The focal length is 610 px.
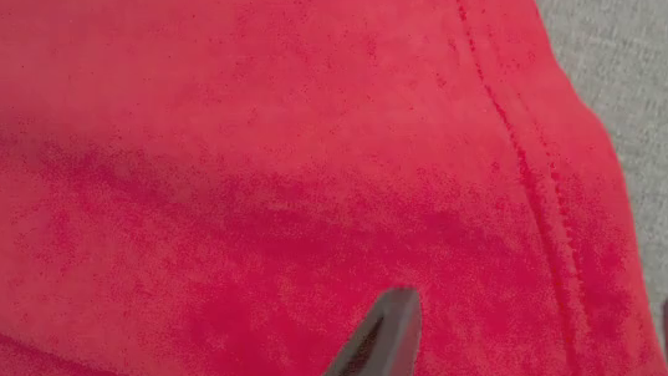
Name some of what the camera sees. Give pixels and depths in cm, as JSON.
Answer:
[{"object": "garment", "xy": [154, 116], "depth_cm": 14.4}]

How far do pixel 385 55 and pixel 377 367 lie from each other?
7.7 centimetres

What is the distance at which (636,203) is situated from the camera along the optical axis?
11.5 centimetres

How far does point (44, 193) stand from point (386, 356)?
0.09m

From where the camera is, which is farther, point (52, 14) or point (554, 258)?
point (52, 14)

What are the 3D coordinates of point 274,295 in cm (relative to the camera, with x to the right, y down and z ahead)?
(-1.1, 2.1, 12.6)

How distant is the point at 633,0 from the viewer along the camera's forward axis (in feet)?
0.43

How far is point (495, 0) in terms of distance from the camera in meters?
0.14

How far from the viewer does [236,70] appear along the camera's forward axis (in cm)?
14.8

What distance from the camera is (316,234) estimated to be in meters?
0.12

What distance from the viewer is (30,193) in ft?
0.49

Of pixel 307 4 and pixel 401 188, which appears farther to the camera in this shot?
pixel 307 4

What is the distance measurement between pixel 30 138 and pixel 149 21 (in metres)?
0.04

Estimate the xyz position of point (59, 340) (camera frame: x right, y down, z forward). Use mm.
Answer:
(-50, 29, 132)

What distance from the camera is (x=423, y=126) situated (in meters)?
0.12

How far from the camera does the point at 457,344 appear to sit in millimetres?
112

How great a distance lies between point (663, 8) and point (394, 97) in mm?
65

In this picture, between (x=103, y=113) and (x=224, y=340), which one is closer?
(x=224, y=340)
